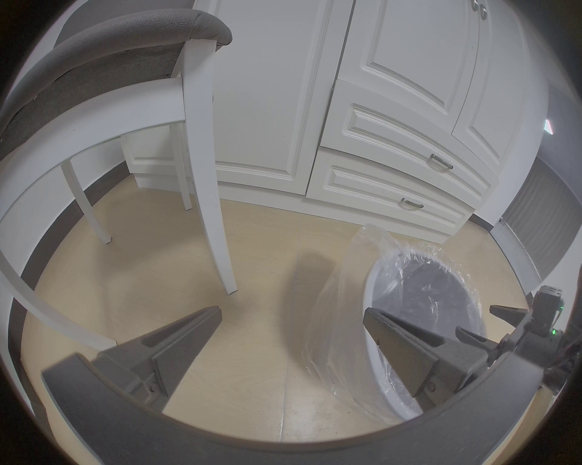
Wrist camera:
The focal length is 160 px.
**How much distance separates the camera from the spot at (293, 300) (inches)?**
14.3in

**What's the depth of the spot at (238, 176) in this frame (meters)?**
0.501m

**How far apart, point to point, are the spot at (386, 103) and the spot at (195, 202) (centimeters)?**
69.9cm

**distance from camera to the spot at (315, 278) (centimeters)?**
41.6cm

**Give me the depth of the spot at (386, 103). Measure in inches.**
11.4in

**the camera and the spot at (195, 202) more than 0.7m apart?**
No

